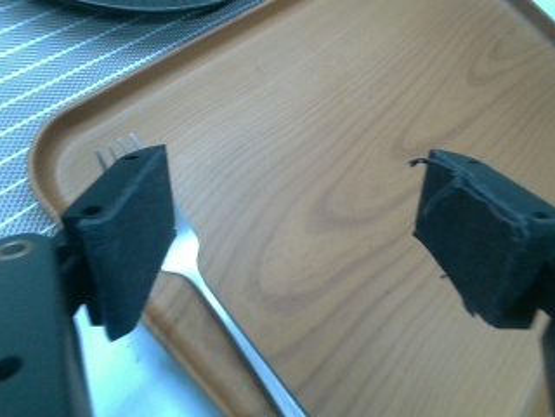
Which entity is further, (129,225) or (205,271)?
(205,271)

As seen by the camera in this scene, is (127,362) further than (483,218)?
Yes

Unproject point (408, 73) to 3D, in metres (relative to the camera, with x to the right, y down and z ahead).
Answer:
(0.089, -0.091, 0.256)

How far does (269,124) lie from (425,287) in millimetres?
123

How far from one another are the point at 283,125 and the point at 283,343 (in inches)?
4.54

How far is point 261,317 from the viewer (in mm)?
172

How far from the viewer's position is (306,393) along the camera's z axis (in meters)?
0.17

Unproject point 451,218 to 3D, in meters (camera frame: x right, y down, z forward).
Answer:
(0.044, 0.002, 0.096)

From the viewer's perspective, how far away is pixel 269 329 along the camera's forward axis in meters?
0.17

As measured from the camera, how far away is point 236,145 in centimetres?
20.0

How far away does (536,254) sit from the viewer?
0.248 feet

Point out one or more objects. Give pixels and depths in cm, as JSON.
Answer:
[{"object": "tray", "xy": [352, 131], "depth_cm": 22.5}, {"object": "fork", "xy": [193, 261], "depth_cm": 17.3}]

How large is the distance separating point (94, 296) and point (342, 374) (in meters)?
0.13

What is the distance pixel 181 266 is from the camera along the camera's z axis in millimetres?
170

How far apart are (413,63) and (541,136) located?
0.11m

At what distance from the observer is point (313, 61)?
23.5 cm

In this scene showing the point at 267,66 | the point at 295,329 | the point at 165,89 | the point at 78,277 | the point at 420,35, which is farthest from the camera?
the point at 420,35

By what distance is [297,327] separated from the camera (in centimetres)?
17.6
